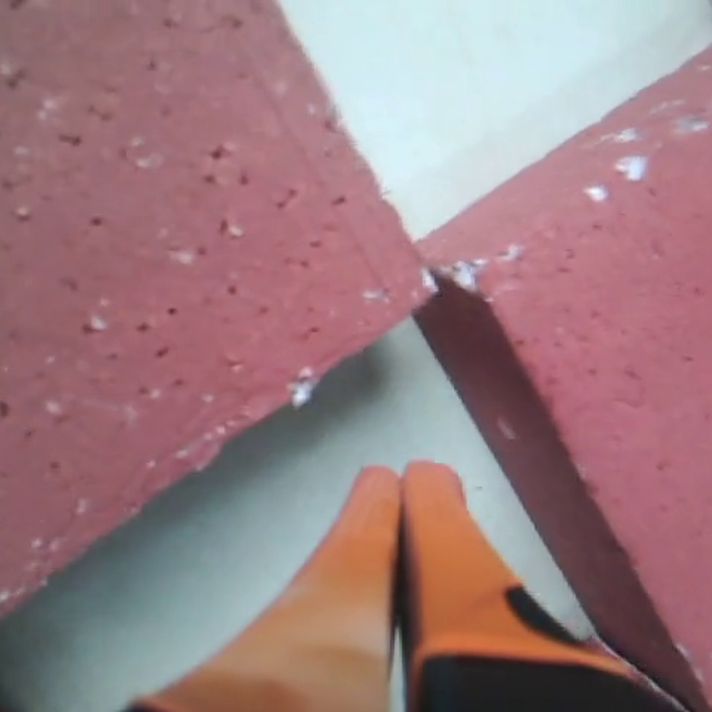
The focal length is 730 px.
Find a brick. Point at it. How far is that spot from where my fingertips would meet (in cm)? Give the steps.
Where the fingertips would meet: at (406, 518), depth ≈ 12.0 cm
Brick: at (675, 278), depth ≈ 15.4 cm
Forward = object depth - fingertip depth = 15.4 - 12.0 = 3.4 cm
Right of the fingertips ≈ 5.6 cm
Down from the fingertips ≈ -4.2 cm
Straight-line distance = √(forward² + right² + down²) = √(3.4² + 5.6² + (-4.2)²) = 7.8 cm
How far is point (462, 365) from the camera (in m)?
0.173
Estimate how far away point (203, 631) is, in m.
0.174
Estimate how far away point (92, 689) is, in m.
0.167
